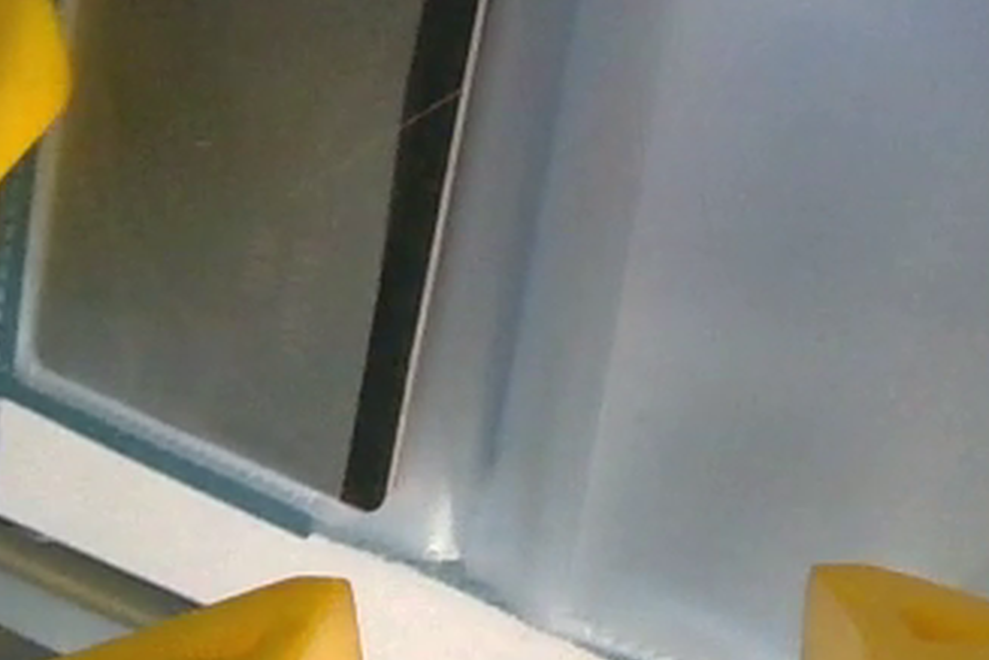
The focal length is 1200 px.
Operator: Would the card holder near column 945, row 46 have to move rightward in the picture to reach its centre?
Robot: no
Operator: After a vertical flip (top swapped with bottom), which half of the image would the part of the card holder near column 945, row 46 be in, left or right?
Robot: right
